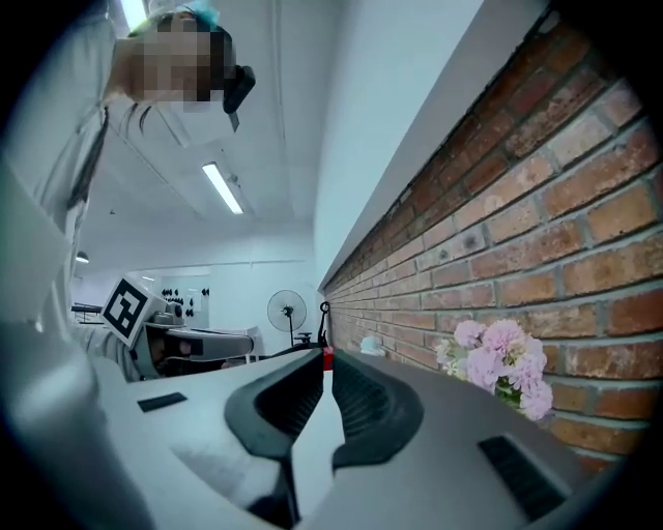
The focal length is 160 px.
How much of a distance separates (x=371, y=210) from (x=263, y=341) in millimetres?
3195

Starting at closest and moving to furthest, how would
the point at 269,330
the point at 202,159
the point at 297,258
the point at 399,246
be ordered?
1. the point at 399,246
2. the point at 202,159
3. the point at 269,330
4. the point at 297,258

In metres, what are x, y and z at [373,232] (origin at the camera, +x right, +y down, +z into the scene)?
(0.221, -0.185, 0.782)

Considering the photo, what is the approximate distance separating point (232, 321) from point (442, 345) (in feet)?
11.678

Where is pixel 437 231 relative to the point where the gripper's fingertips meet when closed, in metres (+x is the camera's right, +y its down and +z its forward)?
(0.295, -0.152, 0.261)

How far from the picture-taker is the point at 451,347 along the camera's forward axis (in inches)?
7.69

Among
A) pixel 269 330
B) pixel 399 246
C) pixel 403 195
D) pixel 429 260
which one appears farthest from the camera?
pixel 269 330

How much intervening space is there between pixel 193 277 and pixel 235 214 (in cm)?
180.6

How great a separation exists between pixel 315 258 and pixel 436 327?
2.995 metres

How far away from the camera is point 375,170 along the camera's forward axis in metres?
0.403

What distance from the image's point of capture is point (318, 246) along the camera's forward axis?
7.771 ft

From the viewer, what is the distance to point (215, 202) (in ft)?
8.598

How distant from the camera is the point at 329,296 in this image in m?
2.458

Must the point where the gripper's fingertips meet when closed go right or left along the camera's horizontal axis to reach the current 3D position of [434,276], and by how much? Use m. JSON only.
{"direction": "right", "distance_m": 0.295}

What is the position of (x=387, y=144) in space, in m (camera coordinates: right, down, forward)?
(0.143, -0.310, 0.318)

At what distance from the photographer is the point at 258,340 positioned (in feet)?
9.216

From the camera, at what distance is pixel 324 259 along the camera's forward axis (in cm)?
171.8

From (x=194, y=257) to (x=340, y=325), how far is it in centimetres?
368.1

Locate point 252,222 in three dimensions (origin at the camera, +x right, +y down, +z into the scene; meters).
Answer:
(-1.840, -1.080, 3.362)

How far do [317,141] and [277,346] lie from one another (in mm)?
3500

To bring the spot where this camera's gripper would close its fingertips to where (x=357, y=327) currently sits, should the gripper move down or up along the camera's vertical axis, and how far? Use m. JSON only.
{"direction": "down", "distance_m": 0.380}

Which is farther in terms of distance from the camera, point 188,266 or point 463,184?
point 188,266

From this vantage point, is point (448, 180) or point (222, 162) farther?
point (222, 162)

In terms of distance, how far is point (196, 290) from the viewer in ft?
9.601

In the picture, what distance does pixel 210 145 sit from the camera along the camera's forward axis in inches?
57.04

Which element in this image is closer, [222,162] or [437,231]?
[437,231]

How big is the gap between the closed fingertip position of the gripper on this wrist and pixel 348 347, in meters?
1.429
